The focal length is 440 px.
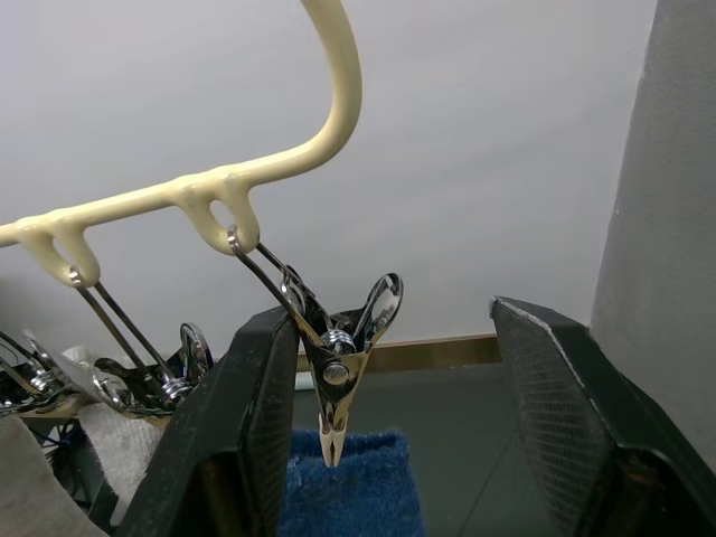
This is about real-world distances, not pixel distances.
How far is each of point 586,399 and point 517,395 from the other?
0.028 metres

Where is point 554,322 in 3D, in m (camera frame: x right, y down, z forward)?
(0.036, 0.011, 0.080)

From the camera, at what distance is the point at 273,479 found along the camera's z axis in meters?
0.073

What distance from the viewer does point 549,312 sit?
8.9cm

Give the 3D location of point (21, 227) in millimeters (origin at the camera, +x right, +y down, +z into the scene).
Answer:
(-98, -11, 126)

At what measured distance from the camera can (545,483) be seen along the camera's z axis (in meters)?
0.077

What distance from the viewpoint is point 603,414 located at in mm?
62

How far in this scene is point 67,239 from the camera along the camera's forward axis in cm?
12.9

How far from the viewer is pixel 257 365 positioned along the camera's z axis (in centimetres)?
7.3

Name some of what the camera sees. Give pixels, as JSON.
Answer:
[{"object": "end clip", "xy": [337, 375]}]

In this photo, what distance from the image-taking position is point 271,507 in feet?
0.236

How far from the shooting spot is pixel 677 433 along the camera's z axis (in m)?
0.063
